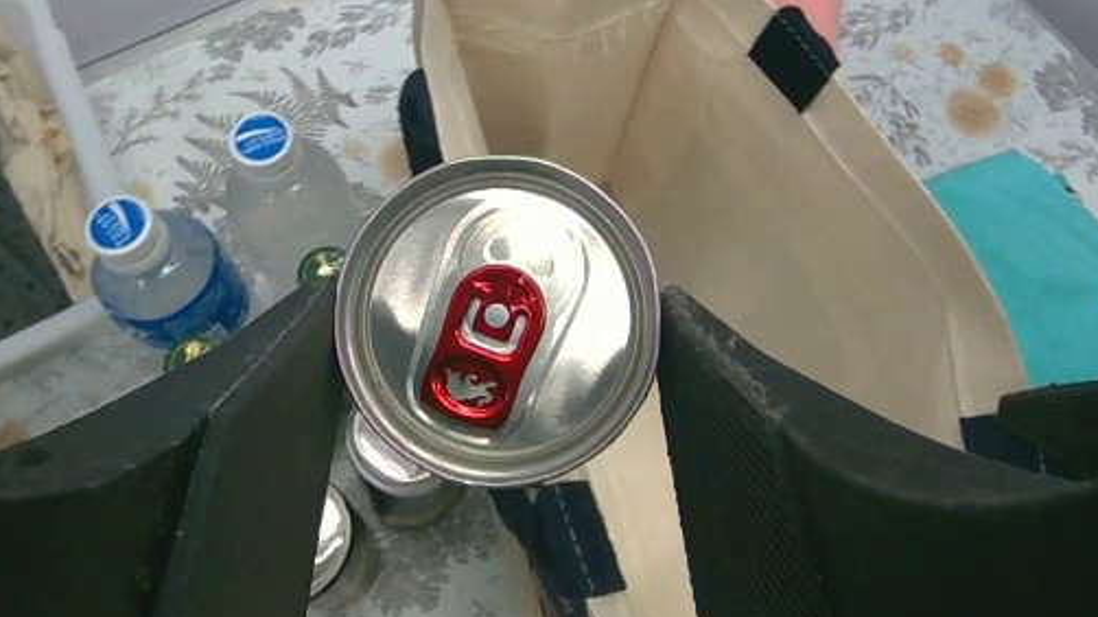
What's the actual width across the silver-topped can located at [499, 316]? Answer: The width across the silver-topped can located at [499, 316] works out to 5.0 cm.
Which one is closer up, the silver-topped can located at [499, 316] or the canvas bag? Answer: Between the silver-topped can located at [499, 316] and the canvas bag, the lens is nearest to the silver-topped can.
